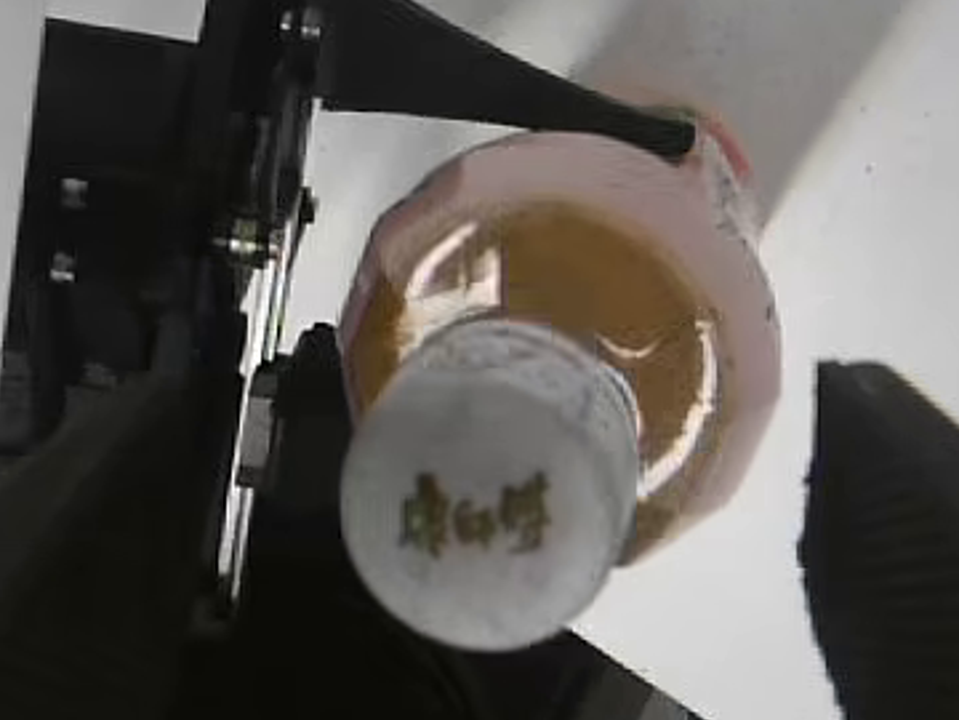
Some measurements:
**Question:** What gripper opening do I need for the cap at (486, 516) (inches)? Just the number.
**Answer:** 1.1

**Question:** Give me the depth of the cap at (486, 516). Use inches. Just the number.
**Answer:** 5.0

